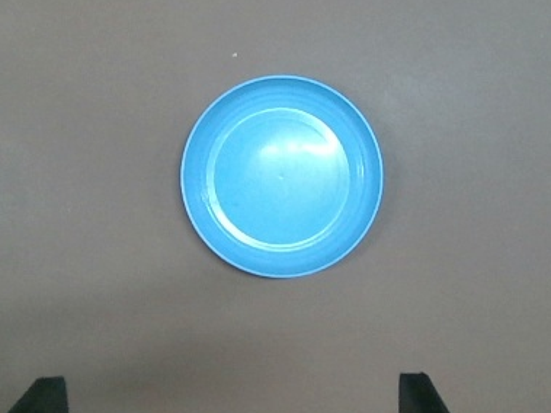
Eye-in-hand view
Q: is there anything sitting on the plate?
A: no, there's nothing on the plate.
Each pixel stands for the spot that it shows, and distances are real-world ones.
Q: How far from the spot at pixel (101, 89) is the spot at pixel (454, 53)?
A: 14.3 inches
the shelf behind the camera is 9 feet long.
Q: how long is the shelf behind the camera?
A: 9 feet
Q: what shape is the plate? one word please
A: round
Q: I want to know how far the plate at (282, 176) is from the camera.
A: 22.2 inches
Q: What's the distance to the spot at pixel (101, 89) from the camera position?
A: 22.4 inches
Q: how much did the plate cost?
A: i can't tell the price of the plate from a photo.
